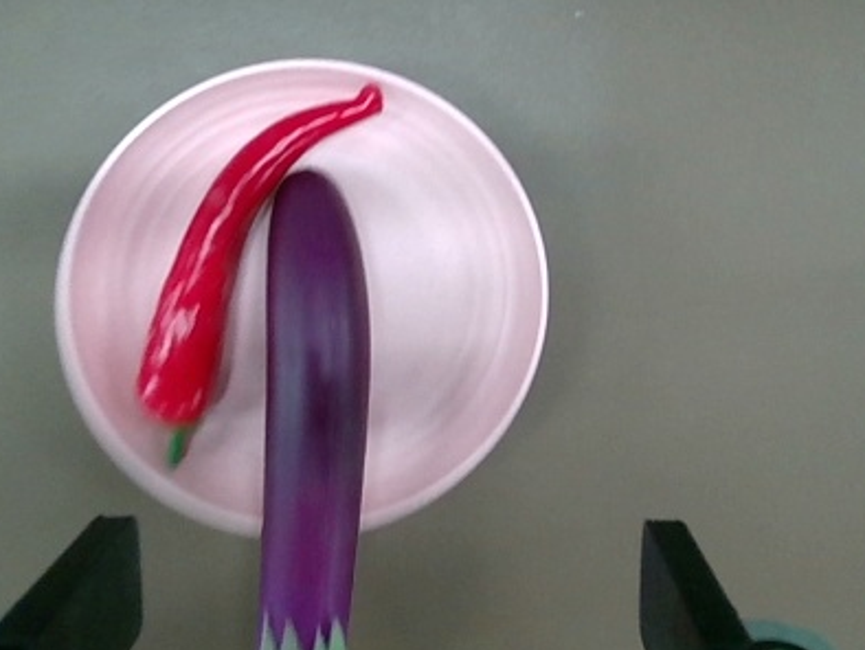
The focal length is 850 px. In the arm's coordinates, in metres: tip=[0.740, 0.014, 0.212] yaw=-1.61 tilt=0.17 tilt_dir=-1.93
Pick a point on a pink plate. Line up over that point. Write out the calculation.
Pink plate: pixel (444, 216)
Going straight down, the gripper lands at: (351, 319)
Offset right in the picture ≈ 0.045 m
Offset up in the picture ≈ 0.031 m
Picture right, in the arm's axes = (cos(yaw), sin(yaw)) = (cos(-1.61), sin(-1.61)) = (-0.039, -0.999)
Picture up, in the arm's axes = (-sin(yaw), cos(yaw)) = (0.999, -0.039)
Move = offset right * picture right + offset up * picture up = 0.045 * (-0.039, -0.999) + 0.031 * (0.999, -0.039) = (0.029, -0.046) m
New position = tip + move = (0.740, 0.014) + (0.029, -0.046) = (0.769, -0.032) m
Length of the move = sqrt(0.029^2 + (-0.046)^2) = 0.054 m
Lined up already (within 0.02 m)? 0.054 >= 0.02, so no
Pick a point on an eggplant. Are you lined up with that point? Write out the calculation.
Eggplant: pixel (317, 293)
Going straight down, the gripper lands at: (351, 319)
Offset right in the picture ≈ -0.012 m
Offset up in the picture ≈ 0.011 m
Picture right, in the arm's axes = (cos(yaw), sin(yaw)) = (cos(-1.61), sin(-1.61)) = (-0.039, -0.999)
Picture up, in the arm's axes = (-sin(yaw), cos(yaw)) = (0.999, -0.039)
Move = offset right * picture right + offset up * picture up = -0.012 * (-0.039, -0.999) + 0.011 * (0.999, -0.039) = (0.011, 0.012) m
New position = tip + move = (0.740, 0.014) + (0.011, 0.012) = (0.751, 0.026) m
Length of the move = sqrt(0.011^2 + 0.012^2) = 0.016 m
Lined up (within 0.02 m)? 0.016 < 0.02, so yes
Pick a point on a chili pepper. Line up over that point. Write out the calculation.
Chili pepper: pixel (185, 343)
Going straight down, the gripper lands at: (351, 319)
Offset right in the picture ≈ -0.066 m
Offset up in the picture ≈ -0.013 m
Picture right, in the arm's axes = (cos(yaw), sin(yaw)) = (cos(-1.61), sin(-1.61)) = (-0.039, -0.999)
Picture up, in the arm's axes = (-sin(yaw), cos(yaw)) = (0.999, -0.039)
Move = offset right * picture right + offset up * picture up = -0.066 * (-0.039, -0.999) + (-0.013) * (0.999, -0.039) = (-0.010, 0.066) m
New position = tip + move = (0.740, 0.014) + (-0.010, 0.066) = (0.730, 0.080) m
Length of the move = sqrt((-0.010)^2 + 0.066^2) = 0.067 m
Lined up already (within 0.02 m)? 0.067 >= 0.02, so no
